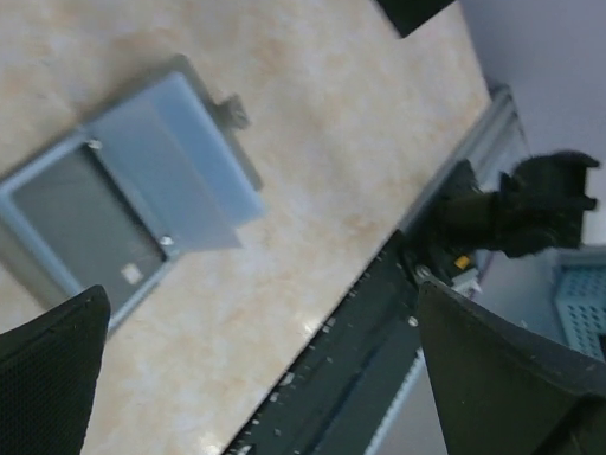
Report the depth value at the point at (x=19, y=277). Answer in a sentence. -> The camera is separated from the point at (x=19, y=277) by 10.0 inches.
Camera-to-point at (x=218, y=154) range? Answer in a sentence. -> The point at (x=218, y=154) lies at roughly 11.3 inches from the camera.
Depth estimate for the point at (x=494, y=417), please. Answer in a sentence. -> Along the camera's viewing axis, the point at (x=494, y=417) is 4.0 inches out.
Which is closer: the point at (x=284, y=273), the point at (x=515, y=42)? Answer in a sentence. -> For the point at (x=284, y=273) versus the point at (x=515, y=42), closer to the camera is the point at (x=284, y=273).
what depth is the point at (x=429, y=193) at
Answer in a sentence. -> In camera coordinates, the point at (x=429, y=193) has a depth of 22.9 inches.
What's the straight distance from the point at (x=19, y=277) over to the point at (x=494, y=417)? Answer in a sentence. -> The distance of the point at (x=19, y=277) from the point at (x=494, y=417) is about 9.4 inches.
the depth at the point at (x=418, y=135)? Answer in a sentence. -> The camera sees the point at (x=418, y=135) at a depth of 22.7 inches.
